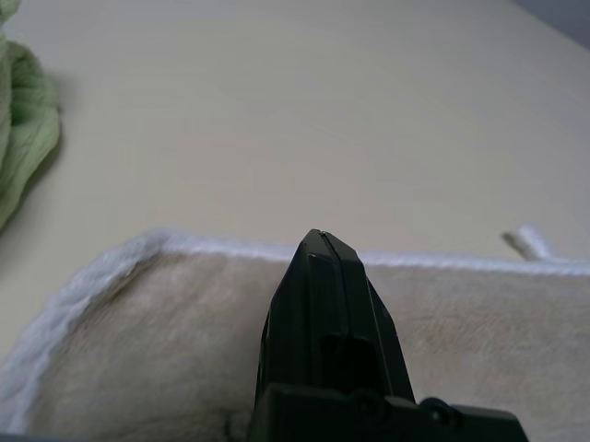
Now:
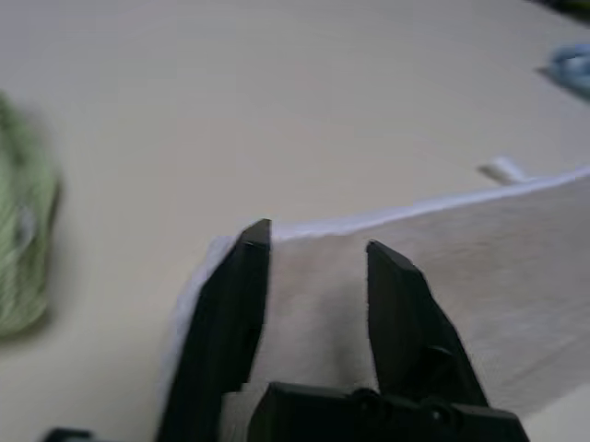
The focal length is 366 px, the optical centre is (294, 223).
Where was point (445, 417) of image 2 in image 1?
on the gripper
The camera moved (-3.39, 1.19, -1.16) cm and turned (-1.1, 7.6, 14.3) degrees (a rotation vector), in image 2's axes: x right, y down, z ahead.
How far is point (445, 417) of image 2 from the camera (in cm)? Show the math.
Same point in image 1: it moves with the camera, so can't triangulate
Estimated depth ~ 5.9 cm
